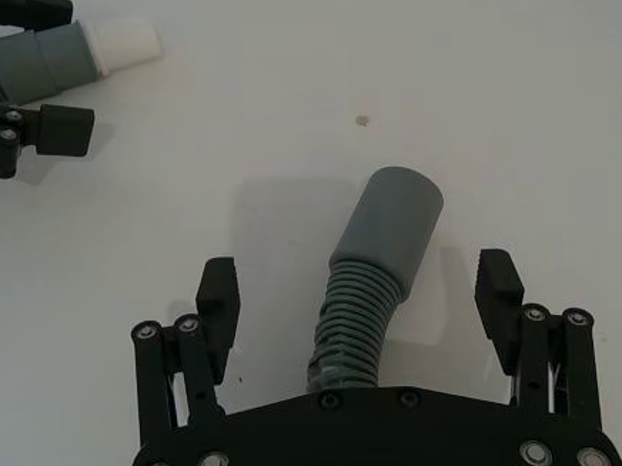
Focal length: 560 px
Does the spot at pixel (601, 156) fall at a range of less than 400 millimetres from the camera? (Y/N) Y
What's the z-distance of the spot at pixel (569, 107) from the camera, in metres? ~0.24 metres
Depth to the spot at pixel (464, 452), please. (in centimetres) ~11 centimetres
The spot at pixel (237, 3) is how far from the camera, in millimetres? ~293 millimetres
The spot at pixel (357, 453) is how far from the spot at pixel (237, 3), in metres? ~0.25 metres
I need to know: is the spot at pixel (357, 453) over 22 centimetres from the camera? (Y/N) N
